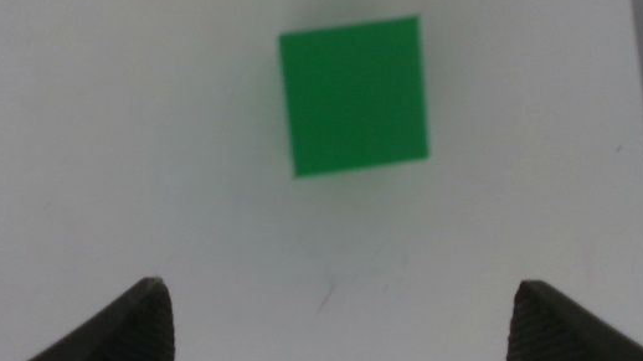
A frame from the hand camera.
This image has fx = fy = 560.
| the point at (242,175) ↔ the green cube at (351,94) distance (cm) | 7.3 |
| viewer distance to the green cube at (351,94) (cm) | 19.7 |
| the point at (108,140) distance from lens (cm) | 24.1 |
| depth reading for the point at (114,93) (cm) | 23.9 |
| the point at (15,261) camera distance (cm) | 24.3 |
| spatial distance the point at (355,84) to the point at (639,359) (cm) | 13.0 |
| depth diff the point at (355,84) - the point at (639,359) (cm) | 11.0 |
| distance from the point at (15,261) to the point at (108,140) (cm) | 6.6 |
